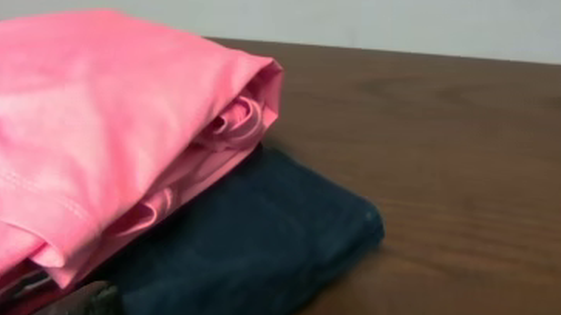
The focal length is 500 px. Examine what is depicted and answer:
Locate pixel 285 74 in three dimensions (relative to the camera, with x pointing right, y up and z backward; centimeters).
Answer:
(0.7, 9.0, -54.5)

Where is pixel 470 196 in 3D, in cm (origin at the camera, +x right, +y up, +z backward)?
(14.5, -3.1, -36.8)

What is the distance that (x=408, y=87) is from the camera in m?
0.513

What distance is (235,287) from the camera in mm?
251

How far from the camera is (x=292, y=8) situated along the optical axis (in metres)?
0.588

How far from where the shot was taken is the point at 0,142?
0.783 feet

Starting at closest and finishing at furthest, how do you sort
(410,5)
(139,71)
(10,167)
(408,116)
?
(10,167)
(139,71)
(408,116)
(410,5)

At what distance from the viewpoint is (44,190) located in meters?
0.225

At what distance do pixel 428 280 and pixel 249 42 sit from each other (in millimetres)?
399

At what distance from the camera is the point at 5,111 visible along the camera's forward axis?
0.819ft

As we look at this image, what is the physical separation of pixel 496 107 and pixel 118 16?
0.350m

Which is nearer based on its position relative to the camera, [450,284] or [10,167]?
[10,167]

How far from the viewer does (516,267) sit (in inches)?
12.17

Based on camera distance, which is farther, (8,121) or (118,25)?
(118,25)

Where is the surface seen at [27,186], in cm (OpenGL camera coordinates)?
(-10.1, -1.1, -22.5)

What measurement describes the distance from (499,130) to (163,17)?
42.2 centimetres

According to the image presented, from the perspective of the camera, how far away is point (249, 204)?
0.990 ft

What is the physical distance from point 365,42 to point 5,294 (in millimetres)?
467

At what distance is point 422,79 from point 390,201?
0.209 metres

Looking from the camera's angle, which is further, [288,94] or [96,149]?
[288,94]

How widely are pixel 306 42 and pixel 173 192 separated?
38.4 centimetres

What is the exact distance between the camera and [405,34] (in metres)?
0.571

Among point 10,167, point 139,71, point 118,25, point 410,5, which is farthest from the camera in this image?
point 410,5
